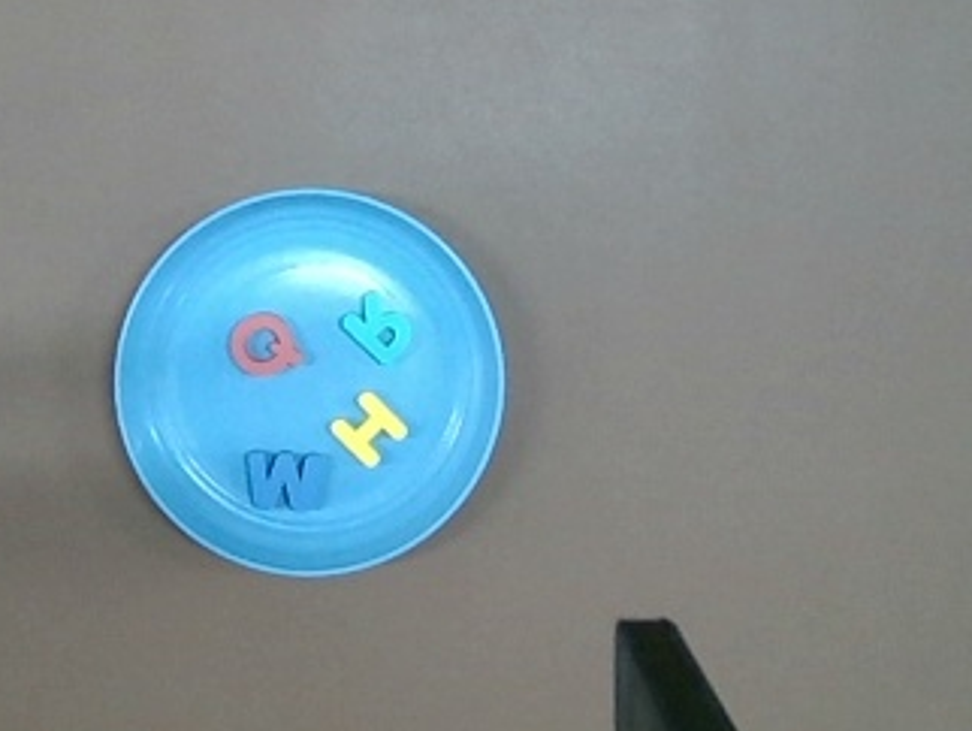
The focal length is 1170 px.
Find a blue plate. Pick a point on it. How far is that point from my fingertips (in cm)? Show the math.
Where the fingertips would meet: pixel (274, 639), depth ≈ 16.4 cm
Blue plate: pixel (306, 351), depth ≈ 61.2 cm
Forward = object depth - fingertip depth = 61.2 - 16.4 = 44.8 cm
Right of the fingertips ≈ -1.3 cm
Down from the fingertips ≈ 1.3 cm
Total distance = sqrt(forward^2 + right^2 + down^2) = sqrt(44.8^2 + (-1.3)^2 + 1.3^2) = 44.8 cm
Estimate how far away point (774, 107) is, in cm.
61.5
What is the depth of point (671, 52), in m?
0.614
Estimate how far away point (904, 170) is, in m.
0.616
